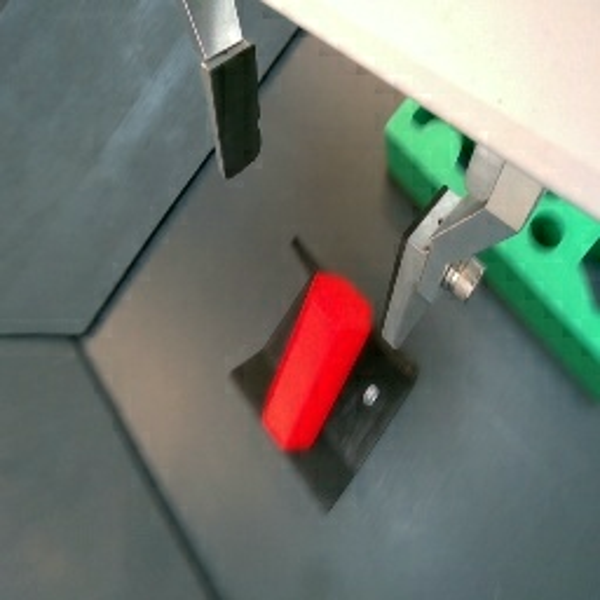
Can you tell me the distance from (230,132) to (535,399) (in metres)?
0.281

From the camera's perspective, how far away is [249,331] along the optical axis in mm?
365

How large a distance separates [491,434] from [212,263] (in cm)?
28.7

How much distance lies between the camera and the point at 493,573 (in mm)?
274

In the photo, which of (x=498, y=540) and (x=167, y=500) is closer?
(x=498, y=540)

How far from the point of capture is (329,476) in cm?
29.6

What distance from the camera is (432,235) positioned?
0.115 m

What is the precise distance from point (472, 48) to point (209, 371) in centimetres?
33.5

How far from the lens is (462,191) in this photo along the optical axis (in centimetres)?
28.6

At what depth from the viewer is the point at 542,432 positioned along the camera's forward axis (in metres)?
0.282

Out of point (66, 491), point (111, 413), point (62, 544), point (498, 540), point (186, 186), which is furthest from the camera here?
point (186, 186)

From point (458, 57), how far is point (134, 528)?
36.7 centimetres

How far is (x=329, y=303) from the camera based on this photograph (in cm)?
25.0

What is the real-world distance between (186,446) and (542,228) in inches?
13.50

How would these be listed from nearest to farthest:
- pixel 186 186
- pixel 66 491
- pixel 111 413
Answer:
pixel 66 491 < pixel 111 413 < pixel 186 186

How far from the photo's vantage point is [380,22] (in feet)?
0.261

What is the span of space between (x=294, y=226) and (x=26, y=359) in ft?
1.004

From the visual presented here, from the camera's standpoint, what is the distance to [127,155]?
39.0cm

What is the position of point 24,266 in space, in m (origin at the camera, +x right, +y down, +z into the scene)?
(-0.286, -0.027, 0.385)

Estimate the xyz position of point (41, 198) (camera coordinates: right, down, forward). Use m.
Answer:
(-0.263, -0.080, 0.377)

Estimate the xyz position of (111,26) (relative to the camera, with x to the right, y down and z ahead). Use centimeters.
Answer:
(-18.3, -20.6, 36.4)

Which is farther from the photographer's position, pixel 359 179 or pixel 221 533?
pixel 359 179

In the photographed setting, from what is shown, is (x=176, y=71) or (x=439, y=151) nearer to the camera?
(x=439, y=151)
